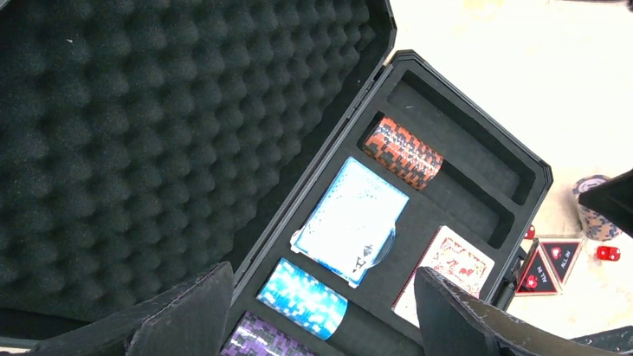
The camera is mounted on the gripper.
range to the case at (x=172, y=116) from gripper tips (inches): 5.9
